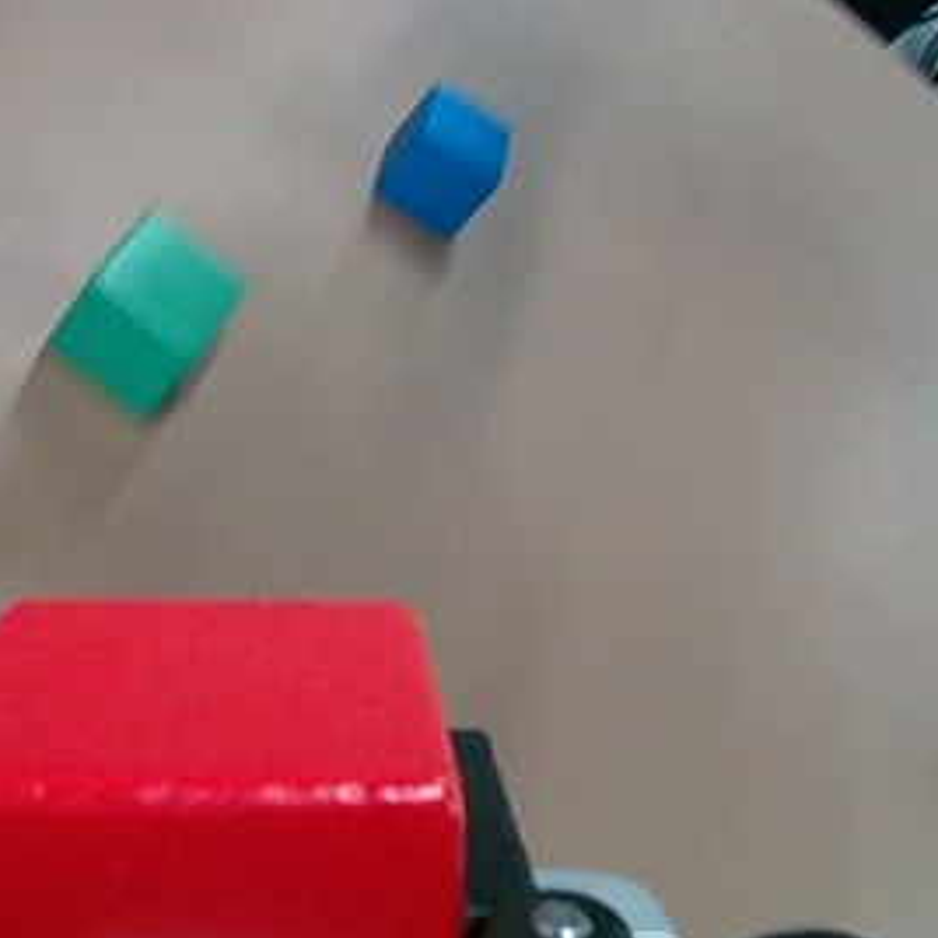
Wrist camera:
(1) Is the breadth of the blue cube located at x=439, y=176 smaller than 100 millimeters?
(a) Yes
(b) No
Solution: a
(2) Planning a pinch grasp on the green cube located at x=145, y=323: how wide is it?
(a) 67 millimeters
(b) 116 millimeters
(c) 38 millimeters
Solution: a
(3) closer one? the red block / the green cube located at x=145, y=323
(a) the green cube
(b) the red block
Solution: b
(4) How much distance separates the camera from the blue cube located at x=439, y=176?
(a) 705 millimeters
(b) 1248 millimeters
(c) 398 millimeters
(d) 2211 millimeters
Solution: a
